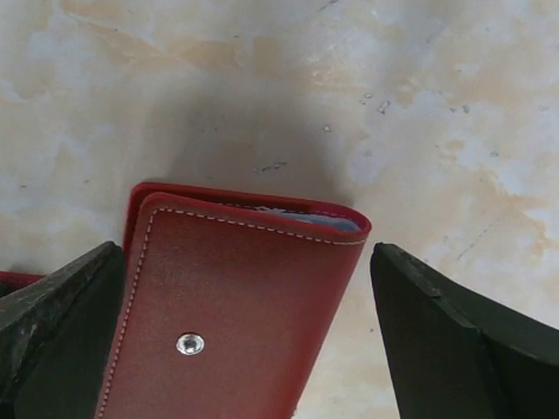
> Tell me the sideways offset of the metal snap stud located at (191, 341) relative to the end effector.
left by 0.7 inches
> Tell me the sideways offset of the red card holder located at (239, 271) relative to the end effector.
left by 0.1 inches
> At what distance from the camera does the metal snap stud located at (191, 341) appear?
6.4 inches
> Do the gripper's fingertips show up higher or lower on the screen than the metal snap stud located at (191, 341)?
higher
